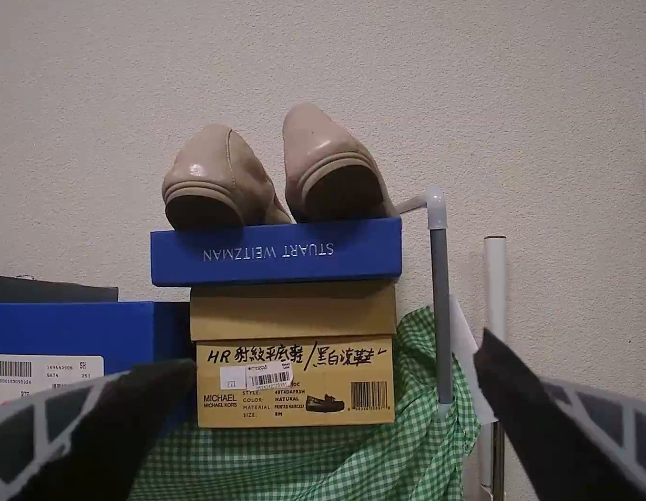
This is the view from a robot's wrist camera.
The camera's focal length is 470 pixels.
The spot at pixel (x=273, y=397) appears at a camera distance of 32.3 cm.
distance from the spot at pixel (x=340, y=414) to the spot at pixel (x=532, y=116) is roughly 55.7 cm
Taking depth into account, the spot at pixel (x=252, y=273) and the spot at pixel (x=1, y=316) are 17.3 cm apart.
Measured from the camera, the spot at pixel (x=340, y=414) is 32.1 cm away.
The z-distance from the camera to the spot at pixel (x=252, y=273) is 29.9 cm.
Measured from the camera, the spot at pixel (x=225, y=289) is 32.1 cm away.
The z-distance from the camera to the spot at pixel (x=1, y=316) is 29.3 cm.
